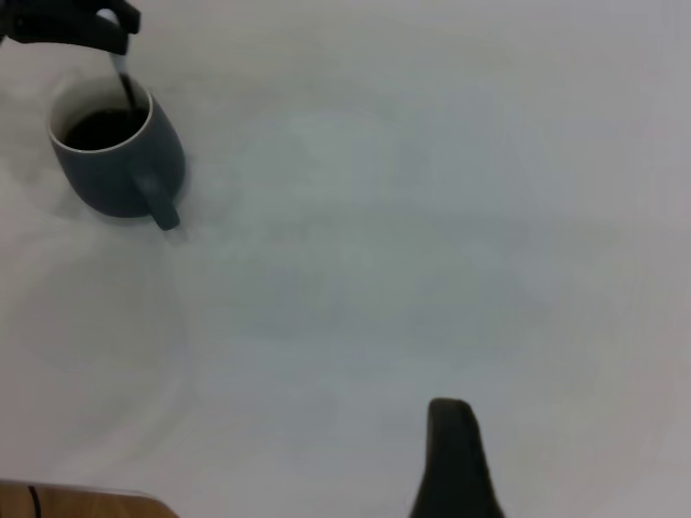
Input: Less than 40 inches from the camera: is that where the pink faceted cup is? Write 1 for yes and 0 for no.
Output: Not in frame.
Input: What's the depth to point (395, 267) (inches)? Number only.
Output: 21.0
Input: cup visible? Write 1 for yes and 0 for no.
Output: 1
